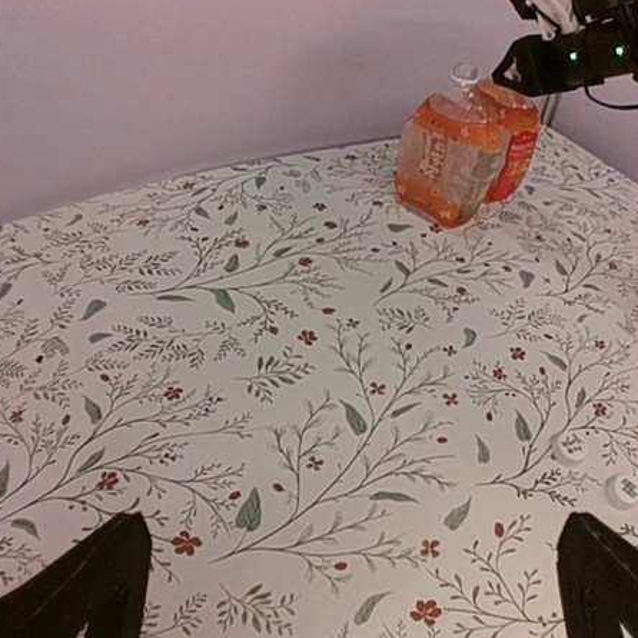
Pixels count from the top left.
how far away is the white bottle cap located at x=624, y=491 from the camera in this shot
In millimeters, please. Tell me briefly. -> About 330 millimetres.
The white bottle cap located at x=624, y=491: left or right of the hand? Tell me briefly. -> Right.
